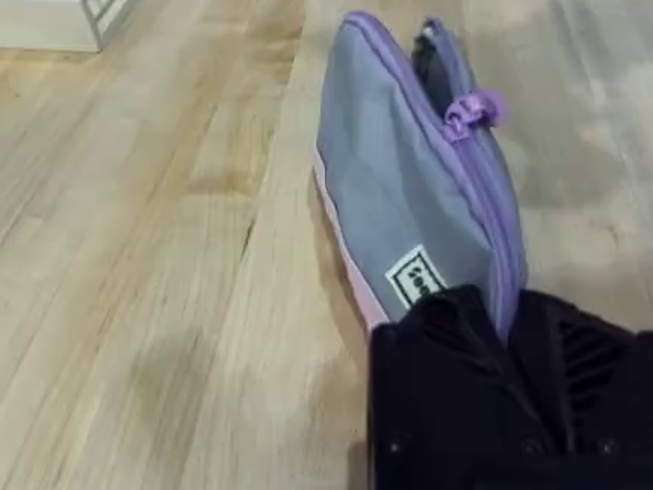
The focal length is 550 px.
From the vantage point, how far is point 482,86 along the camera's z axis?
40.9 centimetres

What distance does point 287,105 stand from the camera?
0.399 m

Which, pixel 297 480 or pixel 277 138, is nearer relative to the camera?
pixel 297 480

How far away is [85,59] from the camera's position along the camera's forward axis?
1.459ft

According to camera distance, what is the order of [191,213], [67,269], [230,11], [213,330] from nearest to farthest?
[213,330] → [67,269] → [191,213] → [230,11]

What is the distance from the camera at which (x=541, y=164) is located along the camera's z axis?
351 millimetres

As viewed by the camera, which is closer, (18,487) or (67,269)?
(18,487)

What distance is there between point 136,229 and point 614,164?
0.986 ft

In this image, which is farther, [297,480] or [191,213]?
[191,213]

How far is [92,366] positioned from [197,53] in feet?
0.909

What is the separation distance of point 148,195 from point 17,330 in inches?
4.12

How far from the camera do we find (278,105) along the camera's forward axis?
1.311 ft

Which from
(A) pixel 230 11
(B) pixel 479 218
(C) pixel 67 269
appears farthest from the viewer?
(A) pixel 230 11

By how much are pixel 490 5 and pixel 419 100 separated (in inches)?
13.46

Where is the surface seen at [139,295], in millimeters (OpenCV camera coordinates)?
(-97, 27, 293)

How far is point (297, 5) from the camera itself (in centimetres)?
49.6

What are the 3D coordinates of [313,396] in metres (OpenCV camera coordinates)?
(-0.006, 0.070, 0.252)

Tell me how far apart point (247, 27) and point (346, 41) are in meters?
0.266

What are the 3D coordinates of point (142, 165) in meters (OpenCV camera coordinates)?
(-0.117, -0.050, 0.360)

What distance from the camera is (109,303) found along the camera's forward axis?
29.0 centimetres

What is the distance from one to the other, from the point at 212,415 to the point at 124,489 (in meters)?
0.044

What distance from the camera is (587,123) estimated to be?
1.241 ft

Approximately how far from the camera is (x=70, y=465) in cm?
23.6
